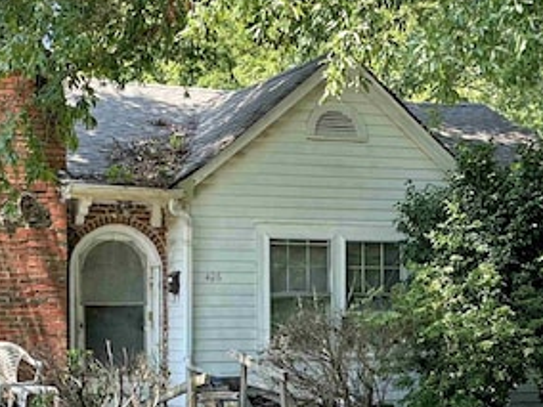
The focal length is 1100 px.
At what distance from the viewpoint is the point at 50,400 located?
11.4 metres

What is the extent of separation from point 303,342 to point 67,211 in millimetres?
3958

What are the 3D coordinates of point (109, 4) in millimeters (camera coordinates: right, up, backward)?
(-1446, 1772, -9934)

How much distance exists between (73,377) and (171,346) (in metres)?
4.96

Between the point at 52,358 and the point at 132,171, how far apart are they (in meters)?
4.28

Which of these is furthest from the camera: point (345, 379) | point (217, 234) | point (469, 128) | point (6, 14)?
point (469, 128)

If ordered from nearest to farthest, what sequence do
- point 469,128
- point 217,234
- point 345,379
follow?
point 345,379 → point 217,234 → point 469,128

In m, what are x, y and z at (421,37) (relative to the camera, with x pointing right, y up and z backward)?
(1.06, 1.17, -7.90)

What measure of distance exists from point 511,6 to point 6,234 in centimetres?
837

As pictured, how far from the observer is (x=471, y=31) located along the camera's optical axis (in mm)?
7382

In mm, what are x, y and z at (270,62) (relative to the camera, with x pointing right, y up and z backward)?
(-37, 4082, -32253)

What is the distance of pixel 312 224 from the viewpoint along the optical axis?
1573 centimetres

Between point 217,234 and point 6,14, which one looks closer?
point 6,14

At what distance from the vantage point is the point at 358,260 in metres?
16.1

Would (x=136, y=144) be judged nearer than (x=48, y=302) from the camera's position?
No

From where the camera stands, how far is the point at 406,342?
44.2 ft

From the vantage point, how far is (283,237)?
613 inches

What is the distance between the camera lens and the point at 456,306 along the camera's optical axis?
45.7 ft

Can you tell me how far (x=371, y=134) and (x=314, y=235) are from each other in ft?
5.82

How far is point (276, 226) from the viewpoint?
51.0 ft

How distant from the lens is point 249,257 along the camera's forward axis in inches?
604

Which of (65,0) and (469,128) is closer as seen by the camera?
(65,0)

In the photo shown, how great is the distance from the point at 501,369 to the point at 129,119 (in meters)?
7.32
